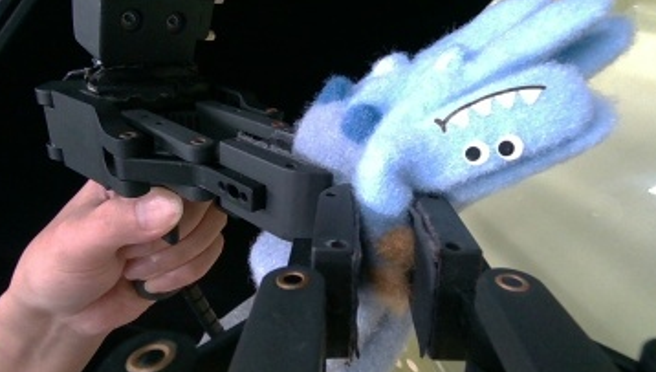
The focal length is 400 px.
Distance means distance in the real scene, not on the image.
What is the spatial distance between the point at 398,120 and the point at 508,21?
0.116 feet

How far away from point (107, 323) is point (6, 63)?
61.6 centimetres

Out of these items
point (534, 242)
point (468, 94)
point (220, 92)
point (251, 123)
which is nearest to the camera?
point (468, 94)

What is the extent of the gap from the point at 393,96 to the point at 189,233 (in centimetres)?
12.7

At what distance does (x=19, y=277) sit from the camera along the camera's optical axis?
18.7 cm

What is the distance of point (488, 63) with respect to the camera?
0.087m

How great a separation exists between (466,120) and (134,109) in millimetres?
129

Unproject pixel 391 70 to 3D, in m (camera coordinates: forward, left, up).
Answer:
(0.103, -0.017, 0.030)

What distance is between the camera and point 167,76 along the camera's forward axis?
17.9 cm

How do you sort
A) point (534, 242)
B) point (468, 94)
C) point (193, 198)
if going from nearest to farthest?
1. point (468, 94)
2. point (193, 198)
3. point (534, 242)

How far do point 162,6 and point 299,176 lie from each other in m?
0.105

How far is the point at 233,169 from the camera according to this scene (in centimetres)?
12.8

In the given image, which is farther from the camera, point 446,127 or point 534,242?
point 534,242

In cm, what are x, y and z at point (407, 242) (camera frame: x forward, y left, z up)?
(9.1, -1.8, -1.3)

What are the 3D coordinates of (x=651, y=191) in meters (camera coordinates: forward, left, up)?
(0.208, -0.174, -0.003)

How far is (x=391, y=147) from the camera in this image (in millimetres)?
91

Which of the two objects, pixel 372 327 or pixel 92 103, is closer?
pixel 372 327

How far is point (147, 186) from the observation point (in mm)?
141

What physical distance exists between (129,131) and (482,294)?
126mm

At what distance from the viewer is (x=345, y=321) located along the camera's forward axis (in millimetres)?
72

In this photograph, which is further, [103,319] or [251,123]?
[103,319]

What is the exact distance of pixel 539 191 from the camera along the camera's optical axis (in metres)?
0.253

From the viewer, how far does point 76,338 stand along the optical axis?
20.6 cm
